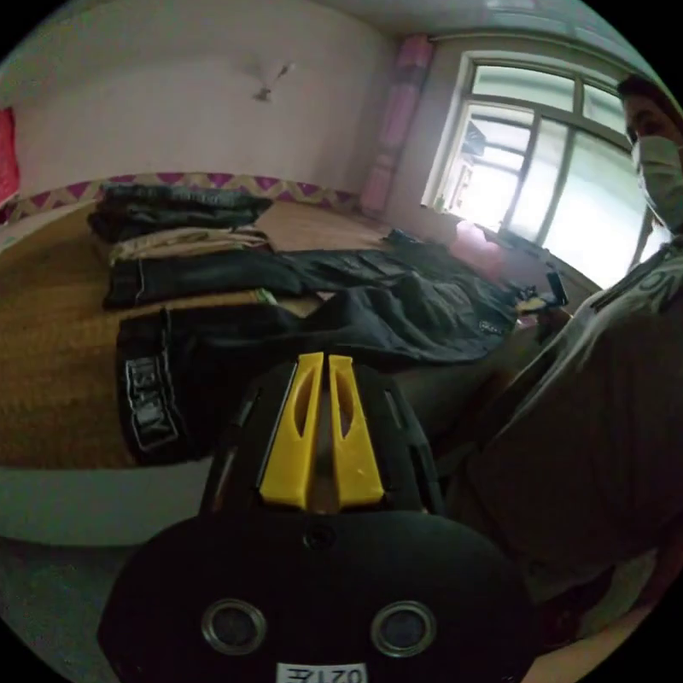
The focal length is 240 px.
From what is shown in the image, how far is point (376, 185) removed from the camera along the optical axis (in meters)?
1.98

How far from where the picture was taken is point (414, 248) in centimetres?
94.1

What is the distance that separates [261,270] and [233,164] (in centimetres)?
187.6

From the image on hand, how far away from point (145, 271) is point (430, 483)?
0.44 m

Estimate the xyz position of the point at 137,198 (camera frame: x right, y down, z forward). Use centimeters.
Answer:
(-36.7, -26.9, 29.6)

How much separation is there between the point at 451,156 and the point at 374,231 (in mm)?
1166

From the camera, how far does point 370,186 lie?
2.00 m

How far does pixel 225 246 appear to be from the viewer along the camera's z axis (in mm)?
473

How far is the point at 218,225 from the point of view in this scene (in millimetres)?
471

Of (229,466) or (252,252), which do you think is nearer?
(229,466)

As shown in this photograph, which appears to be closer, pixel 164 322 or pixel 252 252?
pixel 164 322

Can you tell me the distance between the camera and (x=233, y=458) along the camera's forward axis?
0.07 meters

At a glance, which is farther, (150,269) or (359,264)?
(359,264)

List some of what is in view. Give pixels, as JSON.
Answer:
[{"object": "woven mat", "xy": [16, 363]}, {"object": "grey T-shirt", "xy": [622, 414]}, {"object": "black pants", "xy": [315, 324]}, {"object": "window", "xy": [545, 179]}]

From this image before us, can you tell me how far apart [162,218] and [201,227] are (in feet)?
0.31

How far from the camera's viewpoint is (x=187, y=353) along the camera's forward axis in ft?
0.66

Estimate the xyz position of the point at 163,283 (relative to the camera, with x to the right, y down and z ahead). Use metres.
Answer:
(-0.256, -0.087, 0.287)

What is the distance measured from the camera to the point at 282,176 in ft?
5.89
